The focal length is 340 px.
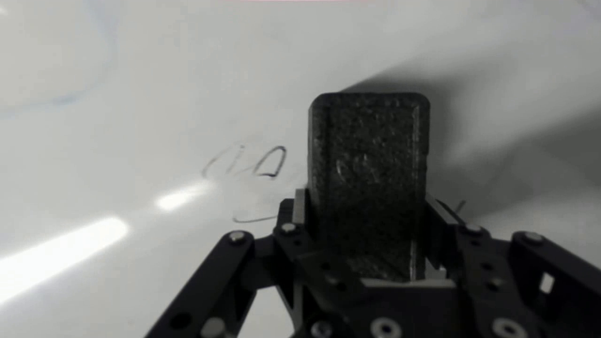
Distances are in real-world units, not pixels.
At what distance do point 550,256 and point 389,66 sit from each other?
0.108m

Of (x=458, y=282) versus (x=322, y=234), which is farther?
(x=322, y=234)

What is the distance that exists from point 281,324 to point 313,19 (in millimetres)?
160

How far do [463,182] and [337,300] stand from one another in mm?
123

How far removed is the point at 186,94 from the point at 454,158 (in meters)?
0.142

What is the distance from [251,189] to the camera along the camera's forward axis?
17.6cm

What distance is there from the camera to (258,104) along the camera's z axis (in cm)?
17.3

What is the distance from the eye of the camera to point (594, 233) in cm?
18.2

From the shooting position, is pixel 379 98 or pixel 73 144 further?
pixel 73 144

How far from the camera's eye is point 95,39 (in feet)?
0.564

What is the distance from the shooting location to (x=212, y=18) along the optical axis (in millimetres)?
172

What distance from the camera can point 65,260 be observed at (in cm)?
17.6

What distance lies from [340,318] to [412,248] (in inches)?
2.94

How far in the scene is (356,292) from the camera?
0.087 m

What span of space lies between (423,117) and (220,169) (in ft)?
0.330

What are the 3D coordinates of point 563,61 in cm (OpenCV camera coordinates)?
(13.7, -5.7, 17.7)

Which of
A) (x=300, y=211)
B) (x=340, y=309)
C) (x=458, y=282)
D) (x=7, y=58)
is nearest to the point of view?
(x=340, y=309)

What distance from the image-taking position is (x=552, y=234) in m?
0.181

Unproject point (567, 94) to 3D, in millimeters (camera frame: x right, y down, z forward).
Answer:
(139, -40, 178)

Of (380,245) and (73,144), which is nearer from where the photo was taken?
(380,245)

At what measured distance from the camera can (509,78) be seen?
0.580 ft

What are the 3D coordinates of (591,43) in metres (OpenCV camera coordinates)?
(0.152, -0.066, 0.178)

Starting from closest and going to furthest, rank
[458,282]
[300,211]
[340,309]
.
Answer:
[340,309], [458,282], [300,211]
